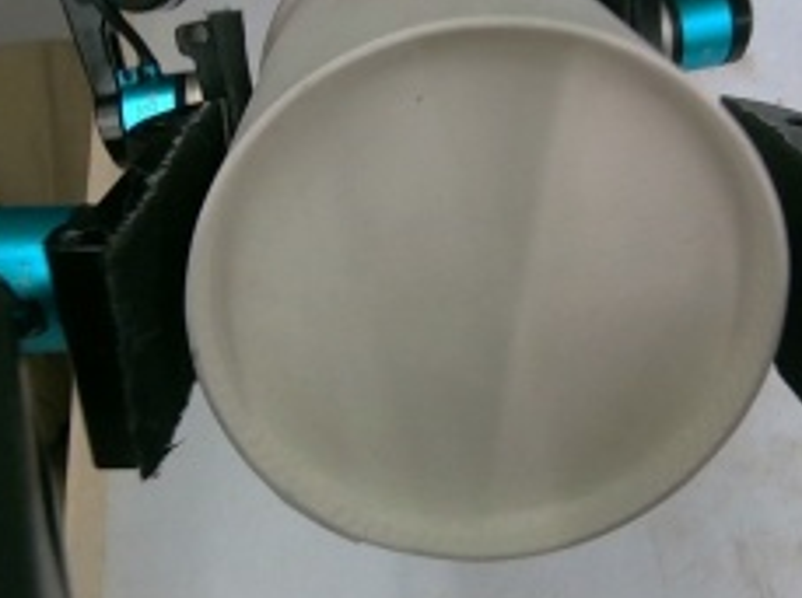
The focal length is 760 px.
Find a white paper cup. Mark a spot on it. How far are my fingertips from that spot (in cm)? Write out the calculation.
Where the fingertips would meet: at (468, 249), depth: about 11.2 cm
White paper cup: at (488, 264), depth: about 7.6 cm
Forward = object depth - fingertip depth = 7.6 - 11.2 = -3.6 cm
Right of the fingertips: about -0.1 cm
Down from the fingertips: about -0.1 cm
Total distance = sqrt(forward^2 + right^2 + down^2) = sqrt((-3.6)^2 + (-0.1)^2 + (-0.1)^2) = 3.6 cm
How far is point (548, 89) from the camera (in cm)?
6.9
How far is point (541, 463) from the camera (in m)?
0.084
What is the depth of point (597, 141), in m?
0.071
